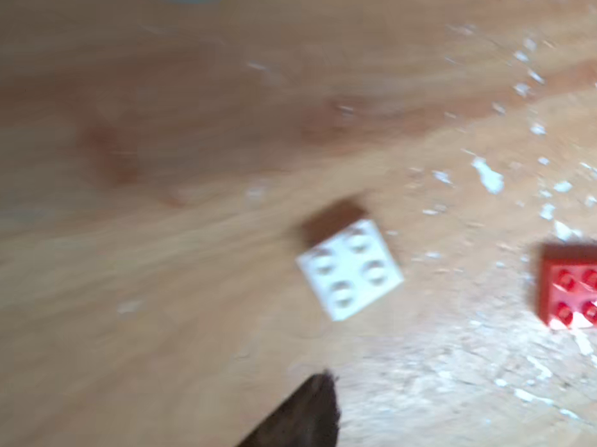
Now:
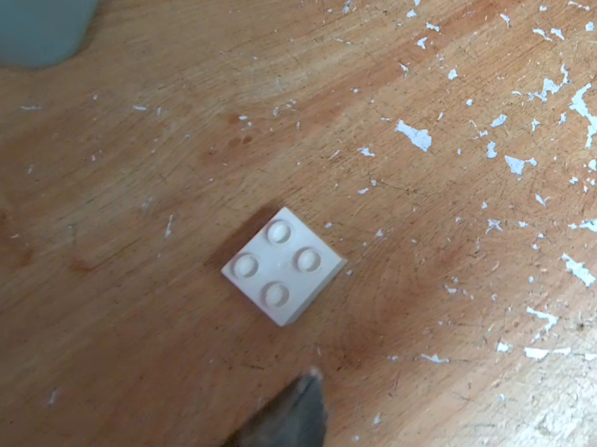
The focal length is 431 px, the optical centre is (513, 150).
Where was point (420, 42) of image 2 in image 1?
[519, 88]
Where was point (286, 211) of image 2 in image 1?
[368, 222]
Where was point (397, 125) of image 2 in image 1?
[476, 161]
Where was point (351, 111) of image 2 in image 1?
[440, 133]
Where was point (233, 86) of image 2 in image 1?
[344, 73]
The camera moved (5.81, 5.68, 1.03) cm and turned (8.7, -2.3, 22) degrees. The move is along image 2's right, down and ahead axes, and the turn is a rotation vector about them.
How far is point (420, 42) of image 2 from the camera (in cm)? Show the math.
Same point in image 1: (519, 88)
Lens distortion: small, but non-square pixels can throw off triangulation
Estimated depth ≈ 23.3 cm
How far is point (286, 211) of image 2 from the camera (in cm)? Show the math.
Same point in image 1: (368, 222)
Lens distortion: small
Corrected for the turn = (368, 222) rotated by (-8.7, 2.3, -22) degrees = (432, 337)
Shift in x = 432 - 286 = 146 px
Pixels from centre = 432 - 513 = -81 px
Depth = (focal length * move right - pixels from centre * move ahead) / shift = (431 * 5.81 - (-81) * 1.03) / 146 = (2504.11 - (-83.43)) / 146 = 2587.54 / 146 = 17.7 cm
